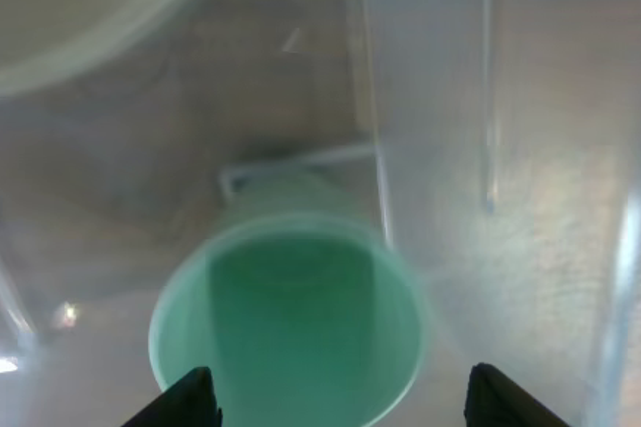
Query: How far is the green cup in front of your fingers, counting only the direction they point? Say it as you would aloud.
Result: Twelve centimetres.
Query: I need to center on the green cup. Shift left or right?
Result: Left.
